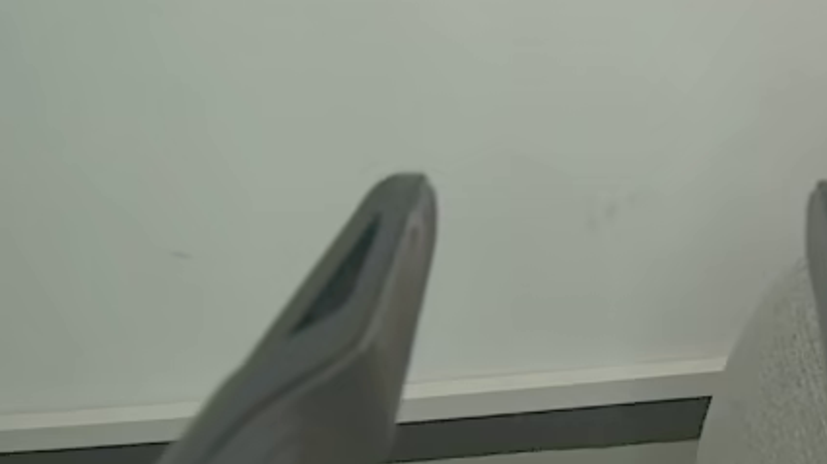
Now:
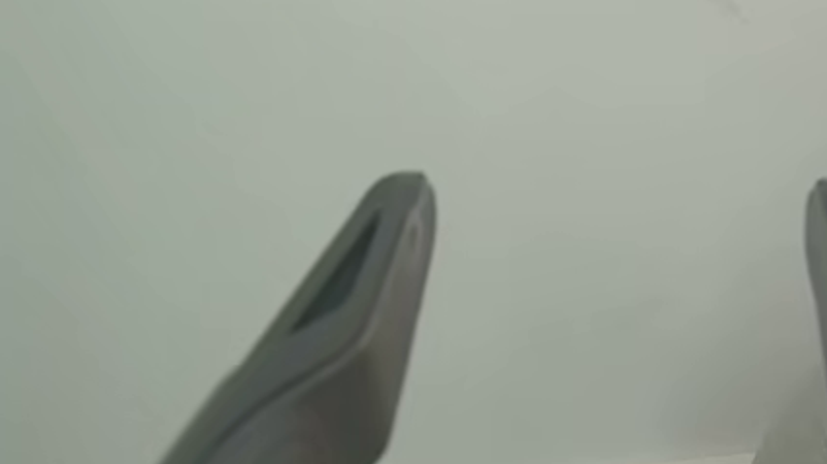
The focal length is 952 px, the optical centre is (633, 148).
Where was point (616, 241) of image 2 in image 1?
[592, 133]
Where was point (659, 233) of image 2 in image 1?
[637, 126]
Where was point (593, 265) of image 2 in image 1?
[566, 157]
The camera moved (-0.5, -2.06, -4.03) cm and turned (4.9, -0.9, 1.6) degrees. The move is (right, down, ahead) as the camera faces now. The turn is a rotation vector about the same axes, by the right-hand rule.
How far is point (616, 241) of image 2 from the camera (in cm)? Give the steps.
In image 1: (592, 133)
Lens distortion: small
With the camera's turn undone = (592, 133) rotated by (-4.9, 0.9, -1.6) degrees = (608, 215)
Parallax in y = 215 - 241 = -26 px
Pixels from centre = 215 - 148 = 67 px
Depth = (focal length * move down - pixels from centre * move ahead) / parallax = (952 * (-2.06) - 67 * (-4.03)) / (-26) = (-1961.12 - (-270.01)) / (-26) = -1691.11 / (-26) = 65.0 cm
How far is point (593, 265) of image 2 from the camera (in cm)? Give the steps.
In image 1: (566, 157)
Lens distortion: small
With the camera's turn undone = (566, 157) rotated by (-4.9, 0.9, -1.6) degrees = (582, 240)
Parallax in y = 240 - 265 = -25 px
Pixels from centre = 240 - 148 = 92 px
Depth = (focal length * move down - pixels from centre * move ahead) / parallax = (952 * (-2.06) - 92 * (-4.03)) / (-25) = (-1961.12 - (-370.76)) / (-25) = -1590.36 / (-25) = 63.6 cm
